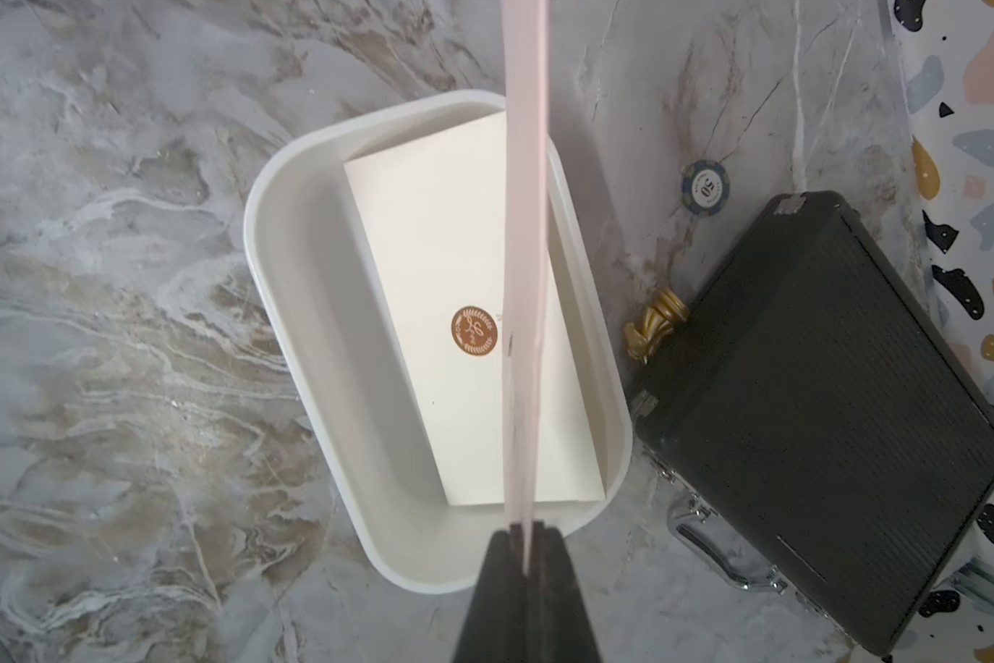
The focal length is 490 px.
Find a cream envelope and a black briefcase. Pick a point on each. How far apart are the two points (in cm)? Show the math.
Cream envelope: at (445, 238), depth ≈ 28.0 cm
Black briefcase: at (821, 410), depth ≈ 33.9 cm
Difference in the image plane ≈ 27.3 cm
Depth difference = 33.9 − 28.0 = 5.9 cm
Straight-line distance = √(difference in the image plane² + depth difference²) = √(27.3² + 5.9²) = 27.9 cm
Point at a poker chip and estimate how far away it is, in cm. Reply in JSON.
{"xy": [705, 189], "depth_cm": 36.5}
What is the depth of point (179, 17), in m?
0.27
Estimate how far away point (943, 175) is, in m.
0.41
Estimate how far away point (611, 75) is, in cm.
33.7
